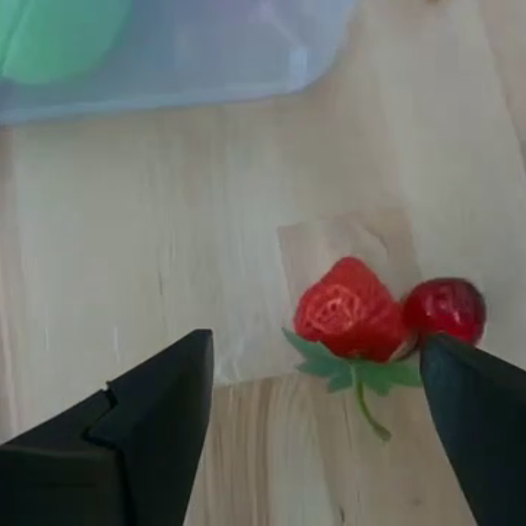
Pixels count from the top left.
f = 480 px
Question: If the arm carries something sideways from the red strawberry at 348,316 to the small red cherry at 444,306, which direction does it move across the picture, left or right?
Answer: Right

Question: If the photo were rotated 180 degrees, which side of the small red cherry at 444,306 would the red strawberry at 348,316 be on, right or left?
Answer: Right

